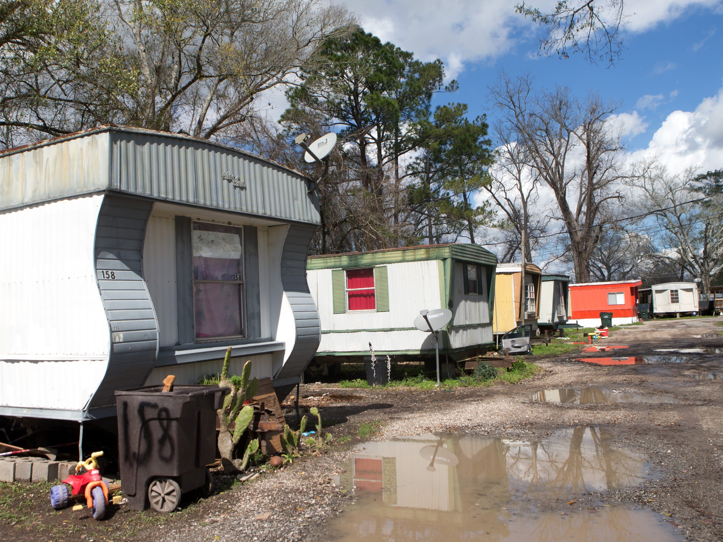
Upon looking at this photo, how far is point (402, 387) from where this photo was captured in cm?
1190

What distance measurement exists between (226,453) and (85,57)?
1097 cm

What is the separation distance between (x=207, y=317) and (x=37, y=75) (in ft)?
33.8

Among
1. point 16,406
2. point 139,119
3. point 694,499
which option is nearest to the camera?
point 694,499

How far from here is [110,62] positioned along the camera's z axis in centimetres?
1275

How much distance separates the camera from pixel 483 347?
1404 cm

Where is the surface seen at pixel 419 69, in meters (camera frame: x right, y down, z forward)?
(2.50, -8.67, 24.19)

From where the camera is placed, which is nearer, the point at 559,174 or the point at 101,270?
the point at 101,270

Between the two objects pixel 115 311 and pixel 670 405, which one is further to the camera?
pixel 670 405

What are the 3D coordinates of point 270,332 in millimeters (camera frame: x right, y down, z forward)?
(-1149, 783, 7235)

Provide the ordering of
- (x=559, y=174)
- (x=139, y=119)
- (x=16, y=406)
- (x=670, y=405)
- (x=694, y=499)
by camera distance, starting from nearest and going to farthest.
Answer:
(x=694, y=499) < (x=16, y=406) < (x=670, y=405) < (x=139, y=119) < (x=559, y=174)

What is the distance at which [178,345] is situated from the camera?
6.08 m

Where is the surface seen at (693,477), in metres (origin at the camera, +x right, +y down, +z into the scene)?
(2.98, 1.85, 4.96)

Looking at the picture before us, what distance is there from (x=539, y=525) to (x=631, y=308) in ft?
107

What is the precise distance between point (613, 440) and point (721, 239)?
4694cm

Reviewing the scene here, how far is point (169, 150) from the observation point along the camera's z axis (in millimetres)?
5735

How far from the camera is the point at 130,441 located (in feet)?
15.3

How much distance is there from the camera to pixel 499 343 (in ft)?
60.8

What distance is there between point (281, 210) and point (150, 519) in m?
3.81

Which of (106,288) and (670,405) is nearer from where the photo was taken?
(106,288)

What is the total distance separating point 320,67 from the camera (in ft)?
59.8

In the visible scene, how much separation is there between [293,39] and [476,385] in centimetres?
1157

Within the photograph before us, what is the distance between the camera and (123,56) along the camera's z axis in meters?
15.0
